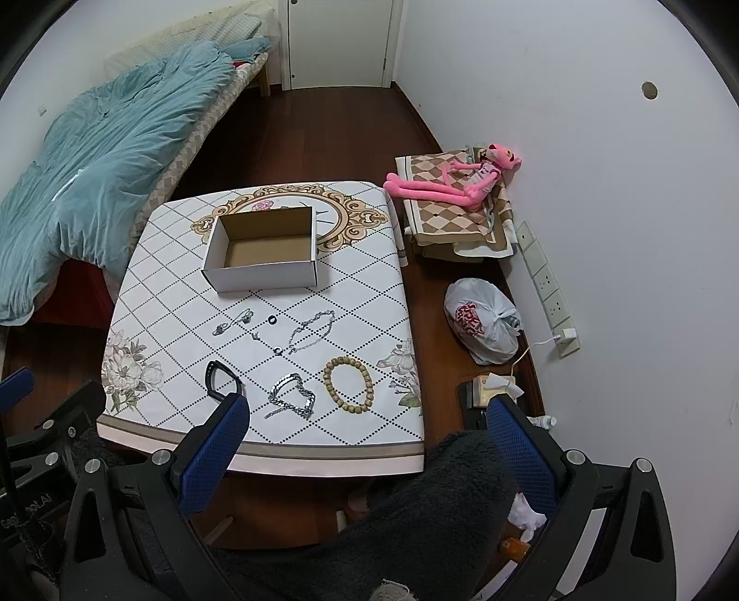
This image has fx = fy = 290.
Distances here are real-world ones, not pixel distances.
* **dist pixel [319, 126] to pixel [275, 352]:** 165.9 cm.
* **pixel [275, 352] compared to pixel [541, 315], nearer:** Pixel [275, 352].
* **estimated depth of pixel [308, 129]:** 147.9 cm.
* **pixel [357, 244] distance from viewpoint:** 51.2 cm.
